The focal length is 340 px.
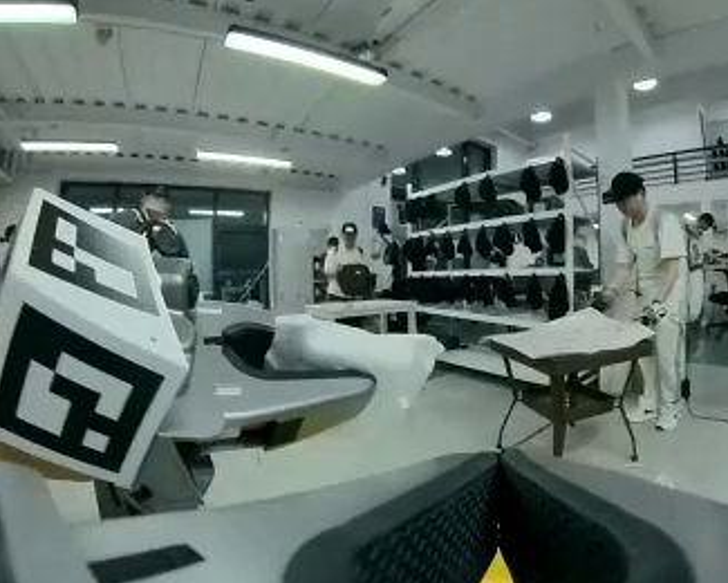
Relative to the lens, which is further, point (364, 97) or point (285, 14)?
point (364, 97)

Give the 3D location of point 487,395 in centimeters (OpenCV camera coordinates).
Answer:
(91.7, 83.4, 246.4)

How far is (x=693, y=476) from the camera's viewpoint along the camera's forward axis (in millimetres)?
948

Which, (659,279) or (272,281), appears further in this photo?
(272,281)

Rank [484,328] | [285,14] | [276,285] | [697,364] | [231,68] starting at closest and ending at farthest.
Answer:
[697,364] → [285,14] → [231,68] → [484,328] → [276,285]

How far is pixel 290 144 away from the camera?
4.425 meters

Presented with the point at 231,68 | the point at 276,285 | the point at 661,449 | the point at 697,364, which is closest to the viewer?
the point at 661,449

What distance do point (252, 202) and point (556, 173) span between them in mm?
4813

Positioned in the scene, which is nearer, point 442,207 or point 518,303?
point 518,303

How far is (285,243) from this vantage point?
565.1cm

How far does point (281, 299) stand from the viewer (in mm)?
5779

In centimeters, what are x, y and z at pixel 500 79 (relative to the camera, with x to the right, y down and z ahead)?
(113.2, -202.2, 267.8)

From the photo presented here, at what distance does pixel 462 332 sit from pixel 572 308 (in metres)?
1.849

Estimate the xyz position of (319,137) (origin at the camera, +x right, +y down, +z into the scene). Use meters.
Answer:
(-0.684, -2.016, 4.515)

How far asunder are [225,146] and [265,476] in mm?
4017

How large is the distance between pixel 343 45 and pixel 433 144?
1.750 m

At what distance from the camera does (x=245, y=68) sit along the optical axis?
2892 millimetres

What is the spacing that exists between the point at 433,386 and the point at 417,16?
290.9 centimetres

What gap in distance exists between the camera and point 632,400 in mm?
1772

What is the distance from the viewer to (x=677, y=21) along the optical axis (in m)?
1.251

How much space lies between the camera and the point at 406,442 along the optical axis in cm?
197.5

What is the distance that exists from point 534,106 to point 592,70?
646 mm

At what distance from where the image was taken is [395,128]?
409.9 cm
